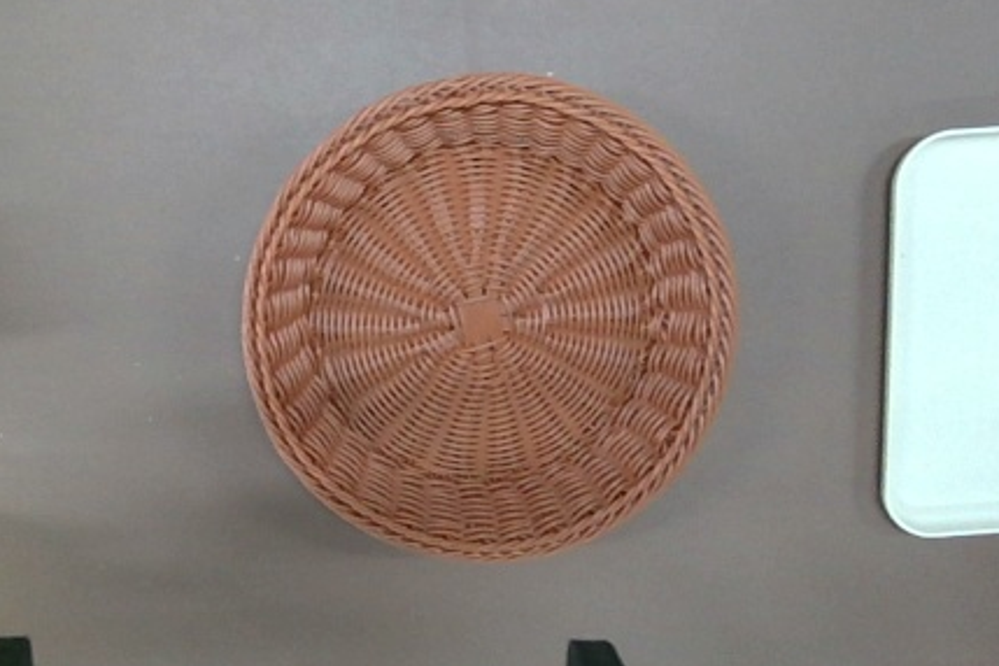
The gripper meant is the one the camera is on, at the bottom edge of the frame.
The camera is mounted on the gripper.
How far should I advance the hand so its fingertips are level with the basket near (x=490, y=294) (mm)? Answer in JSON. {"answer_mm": 419}
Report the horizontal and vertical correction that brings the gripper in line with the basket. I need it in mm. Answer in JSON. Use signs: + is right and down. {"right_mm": 88, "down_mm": -27}
